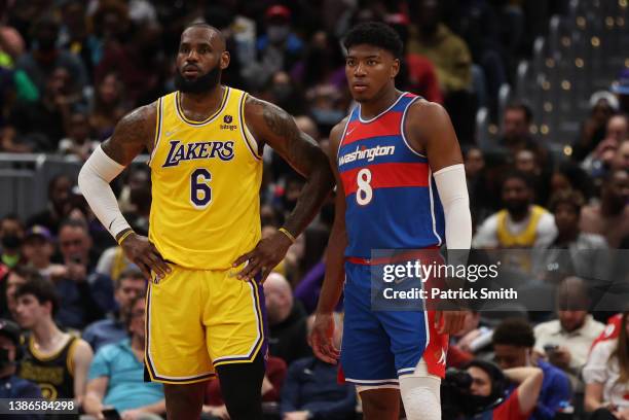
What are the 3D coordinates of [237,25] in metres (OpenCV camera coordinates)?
(-0.99, -2.38, 18.12)

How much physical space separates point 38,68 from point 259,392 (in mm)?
10151

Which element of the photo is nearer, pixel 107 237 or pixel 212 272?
pixel 212 272

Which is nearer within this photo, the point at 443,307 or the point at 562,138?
the point at 443,307

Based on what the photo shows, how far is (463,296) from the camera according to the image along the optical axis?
23.2ft

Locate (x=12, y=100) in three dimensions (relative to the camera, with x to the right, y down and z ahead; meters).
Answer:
(-3.46, -1.26, 16.11)

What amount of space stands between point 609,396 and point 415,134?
3388mm

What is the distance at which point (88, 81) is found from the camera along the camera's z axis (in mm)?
17328

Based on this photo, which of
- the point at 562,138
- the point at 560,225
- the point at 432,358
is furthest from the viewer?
the point at 562,138

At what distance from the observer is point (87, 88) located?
16875 mm

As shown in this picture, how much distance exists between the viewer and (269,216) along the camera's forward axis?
1247cm

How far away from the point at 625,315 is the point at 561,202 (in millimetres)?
2995

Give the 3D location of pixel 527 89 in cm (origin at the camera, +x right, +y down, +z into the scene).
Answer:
(256, -145, 1684)

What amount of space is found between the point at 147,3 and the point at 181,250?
12.1 meters

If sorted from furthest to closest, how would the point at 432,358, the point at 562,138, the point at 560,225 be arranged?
the point at 562,138 > the point at 560,225 > the point at 432,358

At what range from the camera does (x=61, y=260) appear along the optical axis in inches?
514

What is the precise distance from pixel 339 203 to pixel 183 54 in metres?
1.12

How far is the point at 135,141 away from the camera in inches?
294

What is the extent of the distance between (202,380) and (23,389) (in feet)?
7.82

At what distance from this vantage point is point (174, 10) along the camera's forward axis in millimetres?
18391

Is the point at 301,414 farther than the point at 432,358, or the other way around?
the point at 301,414

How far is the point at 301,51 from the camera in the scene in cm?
1733

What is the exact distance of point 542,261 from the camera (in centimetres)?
1088
